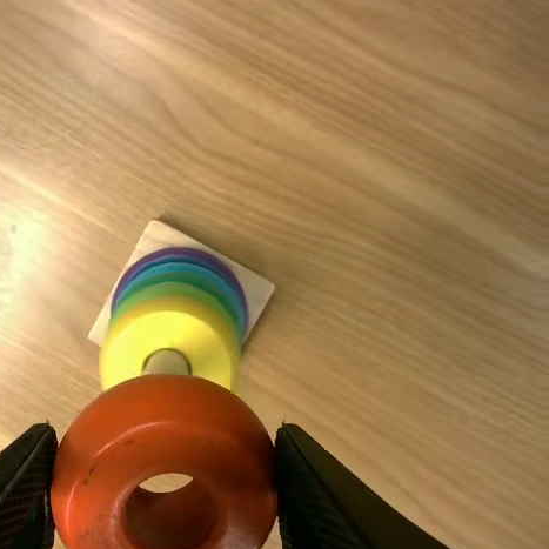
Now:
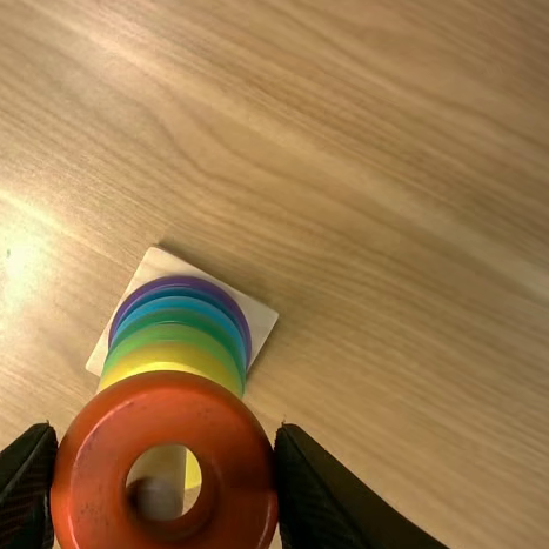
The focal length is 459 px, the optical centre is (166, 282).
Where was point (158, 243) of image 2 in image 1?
[158, 218]
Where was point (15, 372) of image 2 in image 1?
[21, 343]
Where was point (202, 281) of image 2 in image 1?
[201, 253]
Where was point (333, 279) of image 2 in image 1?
[327, 253]
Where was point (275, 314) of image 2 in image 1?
[271, 285]
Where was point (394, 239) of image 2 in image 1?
[387, 214]
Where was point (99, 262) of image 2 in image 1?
[101, 236]
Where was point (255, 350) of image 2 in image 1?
[252, 321]
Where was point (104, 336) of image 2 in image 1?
[105, 308]
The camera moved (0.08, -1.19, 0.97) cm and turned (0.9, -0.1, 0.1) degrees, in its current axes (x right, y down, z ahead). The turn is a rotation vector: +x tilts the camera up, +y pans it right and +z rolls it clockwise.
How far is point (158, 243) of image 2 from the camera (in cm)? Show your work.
In image 1: (158, 218)
Lens distortion: small
With the camera's turn undone = (158, 218) rotated by (-0.9, 0.1, -0.1) degrees = (159, 225)
Parallax in y = 225 - 243 = -18 px
Pixels from centre = 225 - 282 = -57 px
Depth = (focal length · move down - pixels from centre · move ahead) / parallax = (459 · (-1.19) - (-57) · 0.97) / (-18) = (-546.21 - (-55.29)) / (-18) = -490.92 / (-18) = 27.3 cm
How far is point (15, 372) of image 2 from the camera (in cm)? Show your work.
In image 1: (21, 343)
Lens distortion: small
With the camera's turn undone = (21, 343) rotated by (-0.9, 0.1, -0.1) degrees = (22, 351)
Parallax in y = 351 - 372 = -21 px
Pixels from centre = 351 - 282 = 69 px
Depth = (focal length · move down - pixels from centre · move ahead) / parallax = (459 · (-1.19) - 69 · 0.97) / (-21) = (-546.21 - 66.93) / (-21) = -613.14 / (-21) = 29.2 cm
